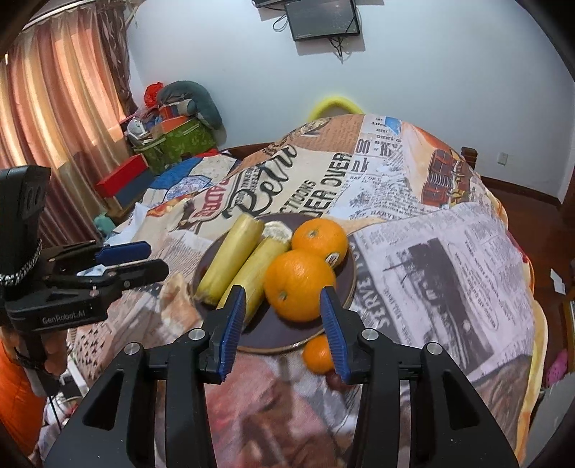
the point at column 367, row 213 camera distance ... 304mm
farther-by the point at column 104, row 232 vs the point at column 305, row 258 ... 1113mm
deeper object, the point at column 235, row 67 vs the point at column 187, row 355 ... The point at column 235, row 67
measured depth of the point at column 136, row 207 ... 732mm
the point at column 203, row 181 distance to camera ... 917mm
